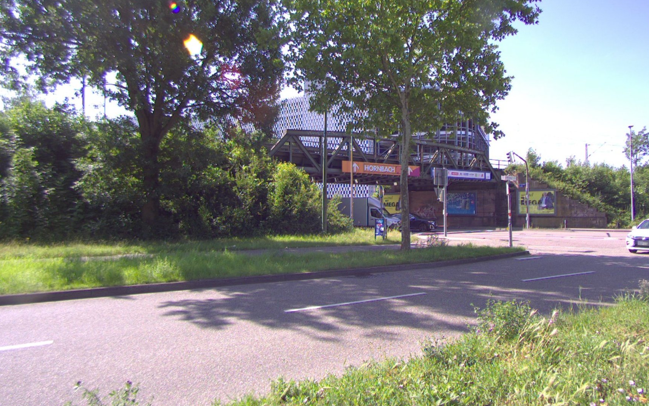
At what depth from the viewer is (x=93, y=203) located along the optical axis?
1694 centimetres

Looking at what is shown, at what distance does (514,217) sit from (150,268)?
42112 millimetres

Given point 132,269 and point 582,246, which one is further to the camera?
point 582,246

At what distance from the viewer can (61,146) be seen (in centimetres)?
2111

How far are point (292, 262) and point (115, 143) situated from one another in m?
10.4

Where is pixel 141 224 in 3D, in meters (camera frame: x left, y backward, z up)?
(9.09, -19.01, -1.02)

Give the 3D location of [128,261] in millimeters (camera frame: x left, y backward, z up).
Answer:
(4737, -9233, -1362)

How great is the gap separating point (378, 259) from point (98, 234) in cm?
1382

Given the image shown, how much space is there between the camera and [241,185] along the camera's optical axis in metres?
23.8

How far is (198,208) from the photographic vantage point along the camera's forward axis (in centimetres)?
2003

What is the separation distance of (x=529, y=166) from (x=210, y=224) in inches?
1488

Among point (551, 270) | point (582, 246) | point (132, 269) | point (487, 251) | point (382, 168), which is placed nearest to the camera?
point (132, 269)

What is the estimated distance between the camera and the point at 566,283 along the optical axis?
773 cm

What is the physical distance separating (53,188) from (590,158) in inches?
2307

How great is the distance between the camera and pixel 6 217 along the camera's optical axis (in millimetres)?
16955

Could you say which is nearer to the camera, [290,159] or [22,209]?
[22,209]

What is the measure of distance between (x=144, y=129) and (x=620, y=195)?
46269 mm

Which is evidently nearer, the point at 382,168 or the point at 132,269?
the point at 132,269

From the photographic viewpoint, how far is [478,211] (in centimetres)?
4387

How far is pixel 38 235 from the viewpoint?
16964 millimetres

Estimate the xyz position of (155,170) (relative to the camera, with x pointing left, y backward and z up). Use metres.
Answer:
(8.54, -19.23, 1.55)

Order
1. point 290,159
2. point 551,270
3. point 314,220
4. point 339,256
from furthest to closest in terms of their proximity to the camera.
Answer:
point 290,159 → point 314,220 → point 339,256 → point 551,270

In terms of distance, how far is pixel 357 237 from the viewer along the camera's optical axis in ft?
64.5
